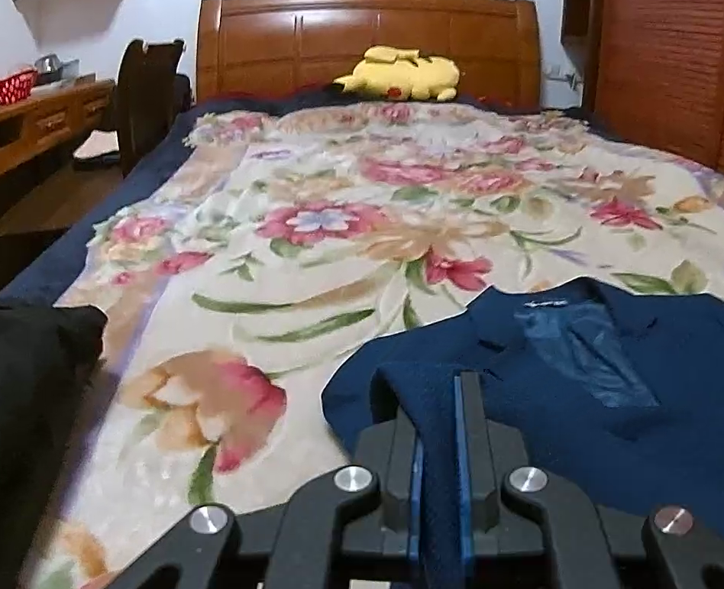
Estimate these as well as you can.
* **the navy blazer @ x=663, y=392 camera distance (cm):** 32.6
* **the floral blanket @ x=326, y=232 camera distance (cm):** 69.5
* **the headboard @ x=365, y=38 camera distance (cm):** 169.4
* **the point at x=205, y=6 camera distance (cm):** 160.7
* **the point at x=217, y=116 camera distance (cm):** 149.6
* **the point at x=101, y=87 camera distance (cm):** 162.2
